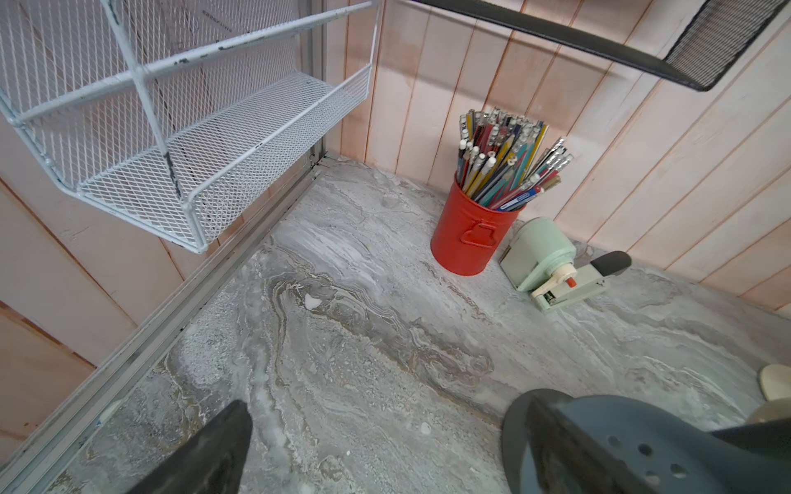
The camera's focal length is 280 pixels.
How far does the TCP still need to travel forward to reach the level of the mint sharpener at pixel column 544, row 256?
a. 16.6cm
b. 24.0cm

b

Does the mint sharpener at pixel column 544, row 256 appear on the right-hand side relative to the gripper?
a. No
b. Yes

b

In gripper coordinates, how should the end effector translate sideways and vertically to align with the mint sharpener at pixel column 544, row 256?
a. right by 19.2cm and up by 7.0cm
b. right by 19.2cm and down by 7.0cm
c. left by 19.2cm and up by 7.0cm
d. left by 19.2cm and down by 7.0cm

b

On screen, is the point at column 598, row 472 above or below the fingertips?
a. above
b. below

b

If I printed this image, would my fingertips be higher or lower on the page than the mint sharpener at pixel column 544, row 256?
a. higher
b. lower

b

